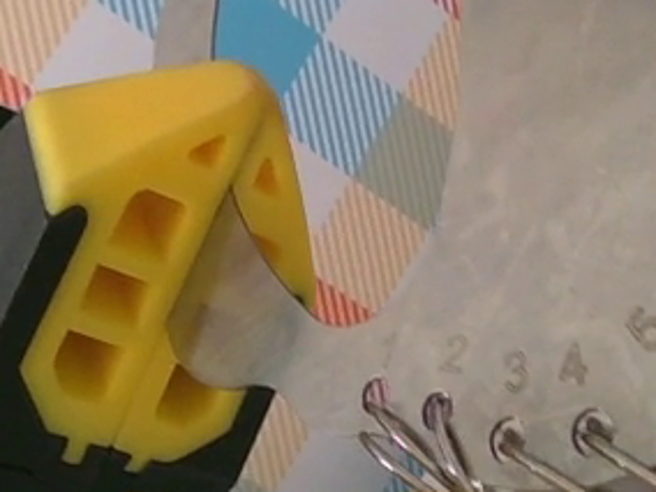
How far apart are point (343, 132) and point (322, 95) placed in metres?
0.036

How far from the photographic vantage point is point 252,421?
15.3 cm

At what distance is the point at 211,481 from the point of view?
0.152 meters

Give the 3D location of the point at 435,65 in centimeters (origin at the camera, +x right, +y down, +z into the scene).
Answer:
(9.5, -16.1, 80.9)

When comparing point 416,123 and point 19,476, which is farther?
point 416,123

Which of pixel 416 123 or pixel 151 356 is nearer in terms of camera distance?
pixel 151 356

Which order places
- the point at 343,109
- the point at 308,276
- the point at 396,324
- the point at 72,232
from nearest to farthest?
the point at 396,324 < the point at 72,232 < the point at 308,276 < the point at 343,109

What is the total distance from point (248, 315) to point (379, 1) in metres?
0.692

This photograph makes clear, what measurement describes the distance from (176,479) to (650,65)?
9.8cm

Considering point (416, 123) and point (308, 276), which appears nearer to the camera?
point (308, 276)

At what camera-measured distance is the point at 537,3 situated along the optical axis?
0.348 ft

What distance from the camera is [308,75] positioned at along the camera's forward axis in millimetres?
769

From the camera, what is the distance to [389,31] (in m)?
0.793

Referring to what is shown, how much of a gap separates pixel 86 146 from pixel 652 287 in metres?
0.082

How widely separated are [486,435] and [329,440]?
710mm

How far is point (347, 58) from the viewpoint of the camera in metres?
0.781

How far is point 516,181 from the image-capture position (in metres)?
0.099

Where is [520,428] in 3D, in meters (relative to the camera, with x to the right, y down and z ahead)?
(0.018, 0.017, 0.088)

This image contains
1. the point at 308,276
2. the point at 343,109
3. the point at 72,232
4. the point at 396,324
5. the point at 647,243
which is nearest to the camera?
the point at 647,243

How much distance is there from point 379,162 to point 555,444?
716mm

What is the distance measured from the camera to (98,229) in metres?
0.128

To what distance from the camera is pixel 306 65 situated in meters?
0.768

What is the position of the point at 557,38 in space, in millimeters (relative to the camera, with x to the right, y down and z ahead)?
(25, -23, 101)
